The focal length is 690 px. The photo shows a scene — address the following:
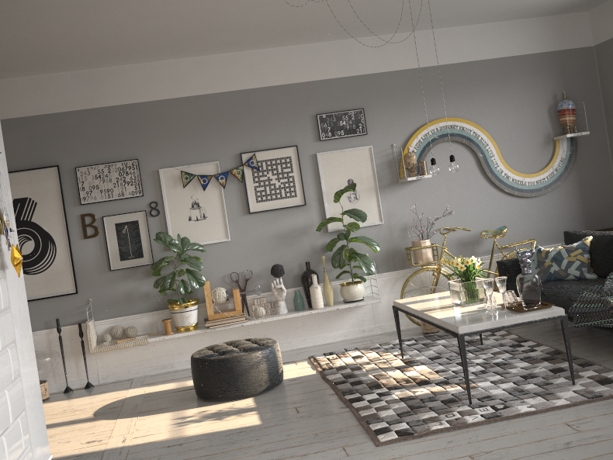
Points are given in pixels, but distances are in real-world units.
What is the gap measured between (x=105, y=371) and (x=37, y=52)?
300 cm

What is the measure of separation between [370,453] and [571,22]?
5487 mm

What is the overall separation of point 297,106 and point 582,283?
3.11 meters

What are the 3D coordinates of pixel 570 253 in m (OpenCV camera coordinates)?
(2.30, 0.20, 6.03)

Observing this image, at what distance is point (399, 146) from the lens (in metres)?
7.02

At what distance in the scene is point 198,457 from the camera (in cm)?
416

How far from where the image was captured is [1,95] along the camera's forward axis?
640cm

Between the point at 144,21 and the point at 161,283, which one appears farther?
the point at 161,283

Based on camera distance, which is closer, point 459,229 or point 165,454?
point 165,454

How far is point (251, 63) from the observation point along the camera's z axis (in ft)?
22.2

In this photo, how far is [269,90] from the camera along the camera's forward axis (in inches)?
268

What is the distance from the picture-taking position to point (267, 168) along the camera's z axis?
6786 millimetres

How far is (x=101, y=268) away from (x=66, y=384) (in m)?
1.13

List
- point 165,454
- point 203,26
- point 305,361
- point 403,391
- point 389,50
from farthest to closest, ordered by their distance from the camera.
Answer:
point 389,50 → point 305,361 → point 203,26 → point 403,391 → point 165,454

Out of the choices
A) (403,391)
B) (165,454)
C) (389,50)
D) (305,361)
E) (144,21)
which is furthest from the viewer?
(389,50)

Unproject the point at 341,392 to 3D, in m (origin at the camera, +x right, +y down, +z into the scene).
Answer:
(0.25, 1.18, 5.01)

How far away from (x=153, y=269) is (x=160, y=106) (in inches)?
62.7

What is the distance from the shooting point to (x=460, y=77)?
23.3 ft

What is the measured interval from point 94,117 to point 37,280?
164 cm

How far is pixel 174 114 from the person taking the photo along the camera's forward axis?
6657mm

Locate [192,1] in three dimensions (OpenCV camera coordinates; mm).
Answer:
(-833, -1677, 4959)

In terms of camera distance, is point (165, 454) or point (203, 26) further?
point (203, 26)

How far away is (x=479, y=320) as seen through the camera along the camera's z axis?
4395mm
